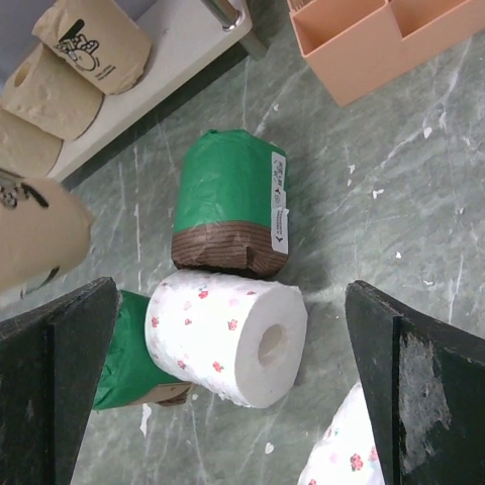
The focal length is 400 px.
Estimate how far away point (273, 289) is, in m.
0.34
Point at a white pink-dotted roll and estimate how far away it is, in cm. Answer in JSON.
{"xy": [229, 338], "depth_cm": 31.0}
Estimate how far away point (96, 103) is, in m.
0.63
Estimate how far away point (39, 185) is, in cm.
36.2
